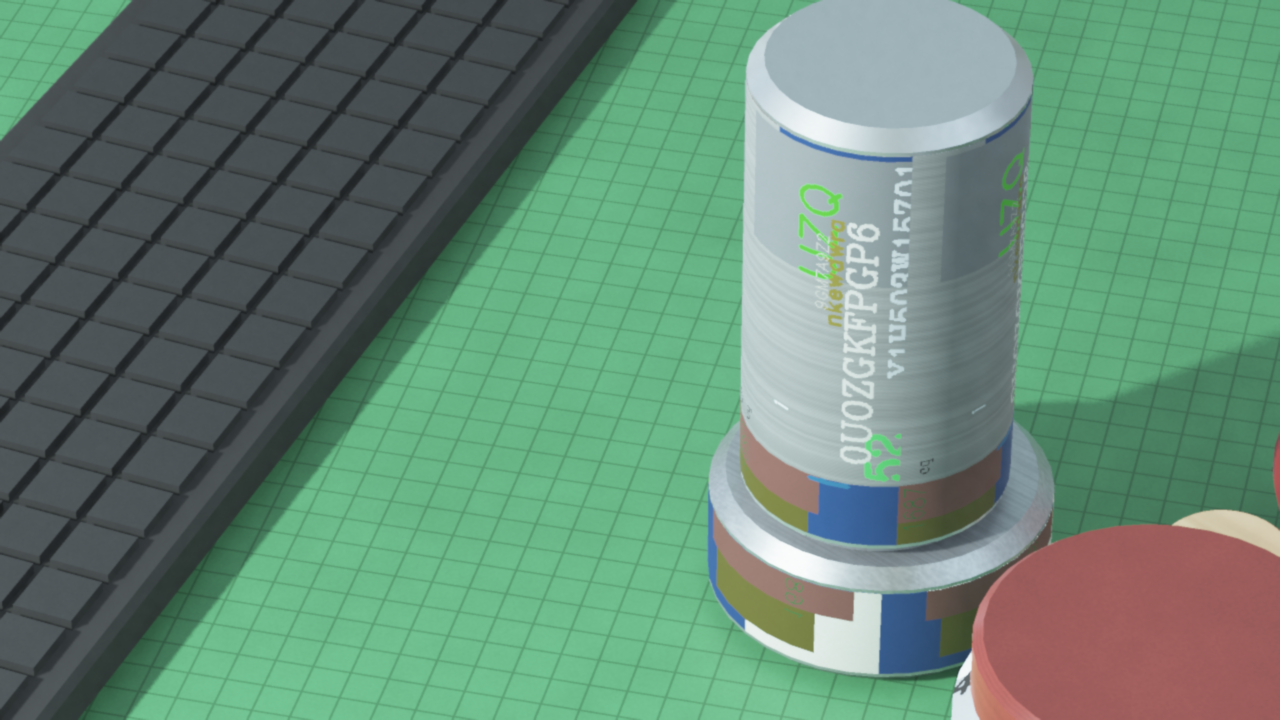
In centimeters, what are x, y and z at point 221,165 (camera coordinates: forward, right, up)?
(130.3, -11.6, 5.4)

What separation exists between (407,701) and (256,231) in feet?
0.59

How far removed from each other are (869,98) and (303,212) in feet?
0.83

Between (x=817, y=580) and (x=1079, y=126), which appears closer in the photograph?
(x=817, y=580)

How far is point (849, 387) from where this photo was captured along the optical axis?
1100 mm

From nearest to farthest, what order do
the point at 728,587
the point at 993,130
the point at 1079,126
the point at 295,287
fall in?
the point at 993,130, the point at 728,587, the point at 295,287, the point at 1079,126

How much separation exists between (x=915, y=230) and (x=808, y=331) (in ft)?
0.13

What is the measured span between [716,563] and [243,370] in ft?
0.47

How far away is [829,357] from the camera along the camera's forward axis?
109.7cm

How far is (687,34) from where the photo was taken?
138.2 cm

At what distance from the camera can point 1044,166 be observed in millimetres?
1327

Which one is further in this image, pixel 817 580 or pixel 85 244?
pixel 85 244

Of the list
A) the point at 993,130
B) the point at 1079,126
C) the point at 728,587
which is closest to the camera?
the point at 993,130

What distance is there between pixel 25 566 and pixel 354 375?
0.13m

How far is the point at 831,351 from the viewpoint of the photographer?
109.6 centimetres

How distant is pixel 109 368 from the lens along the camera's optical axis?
1.22 metres

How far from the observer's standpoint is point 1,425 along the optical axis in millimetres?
1203

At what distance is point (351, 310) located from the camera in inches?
49.14

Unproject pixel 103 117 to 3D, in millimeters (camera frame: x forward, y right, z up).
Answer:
(1317, -150, 68)

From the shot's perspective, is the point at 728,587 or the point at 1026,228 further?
the point at 1026,228

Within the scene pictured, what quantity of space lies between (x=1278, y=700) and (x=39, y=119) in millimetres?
519

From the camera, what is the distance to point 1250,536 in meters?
1.16

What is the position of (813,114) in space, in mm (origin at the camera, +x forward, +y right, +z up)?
(1066, 39, 55)
